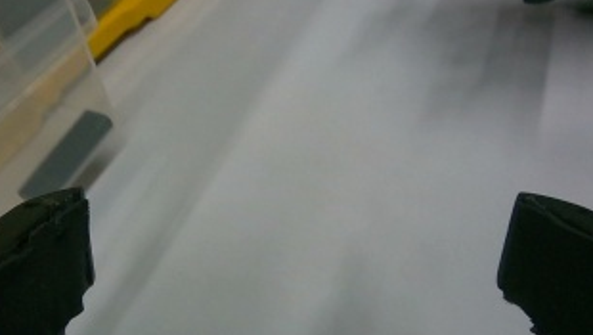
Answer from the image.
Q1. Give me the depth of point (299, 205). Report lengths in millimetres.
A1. Roughly 230 mm

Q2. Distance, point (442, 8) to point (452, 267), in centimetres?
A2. Roughly 23.4 cm

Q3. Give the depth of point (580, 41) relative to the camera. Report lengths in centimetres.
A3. Roughly 33.0 cm

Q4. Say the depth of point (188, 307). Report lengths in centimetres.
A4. Roughly 19.0 cm

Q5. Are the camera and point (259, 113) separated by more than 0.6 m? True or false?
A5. False

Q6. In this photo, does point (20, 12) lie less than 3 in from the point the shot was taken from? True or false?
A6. False

